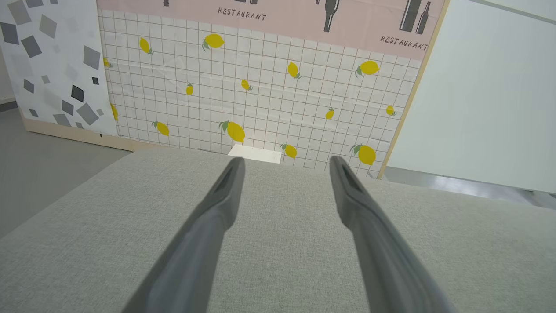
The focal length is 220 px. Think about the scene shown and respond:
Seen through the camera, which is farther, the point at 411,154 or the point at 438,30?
the point at 411,154

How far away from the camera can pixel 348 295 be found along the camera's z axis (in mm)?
220

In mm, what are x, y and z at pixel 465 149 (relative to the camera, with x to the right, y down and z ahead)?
(966, -37, 1070)

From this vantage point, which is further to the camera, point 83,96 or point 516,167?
point 516,167

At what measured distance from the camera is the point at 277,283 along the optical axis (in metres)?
0.221

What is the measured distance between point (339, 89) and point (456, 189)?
0.951 m

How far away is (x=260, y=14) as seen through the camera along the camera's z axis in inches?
28.55

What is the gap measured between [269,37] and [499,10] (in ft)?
3.163

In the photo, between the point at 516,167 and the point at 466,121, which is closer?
the point at 466,121

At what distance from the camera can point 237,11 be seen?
2.383 feet

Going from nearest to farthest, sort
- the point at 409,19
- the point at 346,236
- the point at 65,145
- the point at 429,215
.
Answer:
the point at 346,236, the point at 429,215, the point at 409,19, the point at 65,145

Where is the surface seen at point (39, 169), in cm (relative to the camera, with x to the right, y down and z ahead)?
(-101.0, 5.5, 85.7)

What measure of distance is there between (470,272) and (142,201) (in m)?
0.445

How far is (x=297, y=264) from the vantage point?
242mm

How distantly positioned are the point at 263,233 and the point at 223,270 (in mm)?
65

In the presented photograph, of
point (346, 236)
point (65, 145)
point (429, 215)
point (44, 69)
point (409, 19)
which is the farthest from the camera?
point (65, 145)

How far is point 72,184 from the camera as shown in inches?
31.64

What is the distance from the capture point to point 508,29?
0.823m

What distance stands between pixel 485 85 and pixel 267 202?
1203mm

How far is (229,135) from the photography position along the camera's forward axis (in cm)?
95.7

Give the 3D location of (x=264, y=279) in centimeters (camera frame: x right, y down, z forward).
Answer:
(-1.4, 12.6, 22.3)

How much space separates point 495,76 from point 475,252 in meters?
1.058

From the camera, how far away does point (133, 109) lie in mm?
942
